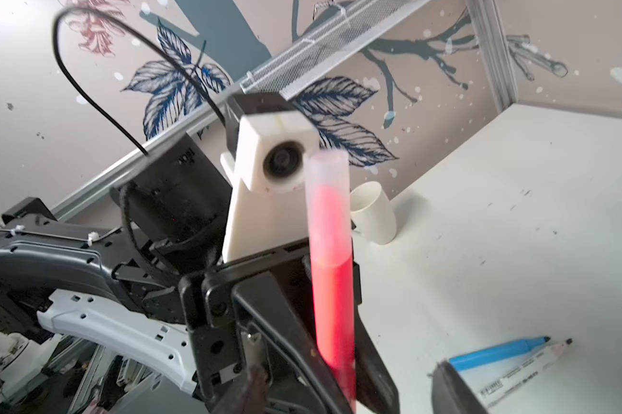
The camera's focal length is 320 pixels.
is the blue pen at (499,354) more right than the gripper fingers Yes
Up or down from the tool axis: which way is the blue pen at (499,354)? Down
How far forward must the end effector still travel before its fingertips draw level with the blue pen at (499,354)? About 8.1 in
